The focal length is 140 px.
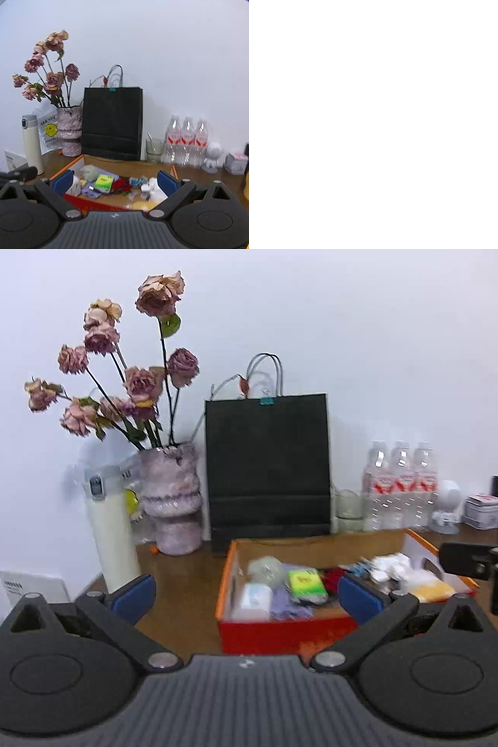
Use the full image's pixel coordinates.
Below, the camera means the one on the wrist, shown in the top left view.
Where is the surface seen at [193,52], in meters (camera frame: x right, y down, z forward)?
(0.313, -0.332, 0.531)

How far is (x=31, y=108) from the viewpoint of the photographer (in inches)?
31.72

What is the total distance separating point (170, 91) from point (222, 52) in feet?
1.147

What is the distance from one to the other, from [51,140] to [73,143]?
0.173m

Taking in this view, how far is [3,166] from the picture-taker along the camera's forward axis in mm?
1070

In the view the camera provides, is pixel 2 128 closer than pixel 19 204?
No

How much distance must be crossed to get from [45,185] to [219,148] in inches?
25.12

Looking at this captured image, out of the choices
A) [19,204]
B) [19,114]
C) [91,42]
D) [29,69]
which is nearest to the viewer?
[19,204]

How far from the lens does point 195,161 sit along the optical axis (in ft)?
1.905

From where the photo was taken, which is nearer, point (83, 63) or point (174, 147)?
point (174, 147)

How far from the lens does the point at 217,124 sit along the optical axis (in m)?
0.558

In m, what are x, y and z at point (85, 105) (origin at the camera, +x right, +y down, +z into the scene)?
(-0.167, -0.083, 0.591)

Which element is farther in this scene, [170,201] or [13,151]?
[13,151]

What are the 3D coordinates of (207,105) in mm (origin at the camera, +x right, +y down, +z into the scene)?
(371, -90, 558)

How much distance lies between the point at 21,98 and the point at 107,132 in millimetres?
743

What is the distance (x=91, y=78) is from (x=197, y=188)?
26.69 inches

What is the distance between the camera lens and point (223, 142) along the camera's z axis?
55.9 cm

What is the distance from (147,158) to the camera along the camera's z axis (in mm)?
618

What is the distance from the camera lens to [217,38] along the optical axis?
0.479m

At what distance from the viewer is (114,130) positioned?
56.9cm

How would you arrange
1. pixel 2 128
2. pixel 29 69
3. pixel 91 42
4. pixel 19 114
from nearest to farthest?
pixel 29 69, pixel 91 42, pixel 19 114, pixel 2 128

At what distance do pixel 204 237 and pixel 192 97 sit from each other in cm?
62.3

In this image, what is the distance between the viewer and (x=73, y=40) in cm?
65.2
